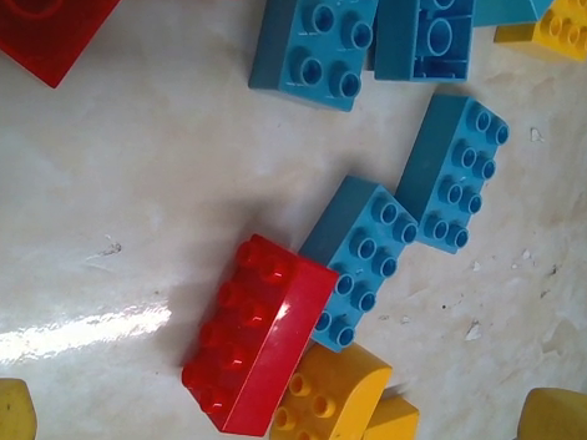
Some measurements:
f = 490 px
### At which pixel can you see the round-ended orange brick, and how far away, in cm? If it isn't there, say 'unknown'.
325,414, 19 cm

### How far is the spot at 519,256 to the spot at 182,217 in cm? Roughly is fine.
About 22 cm

